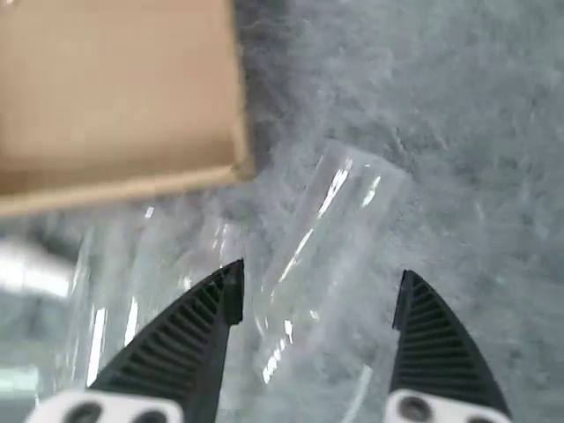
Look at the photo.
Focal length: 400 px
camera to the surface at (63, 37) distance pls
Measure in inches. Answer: 8.4 inches.
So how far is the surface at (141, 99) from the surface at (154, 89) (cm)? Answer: 0.9 centimetres.
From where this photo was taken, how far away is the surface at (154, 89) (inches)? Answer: 8.3 inches.
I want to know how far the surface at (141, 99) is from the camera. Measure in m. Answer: 0.211 metres.
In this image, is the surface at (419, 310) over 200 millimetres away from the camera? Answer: No.
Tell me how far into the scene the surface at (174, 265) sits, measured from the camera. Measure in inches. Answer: 8.4 inches.
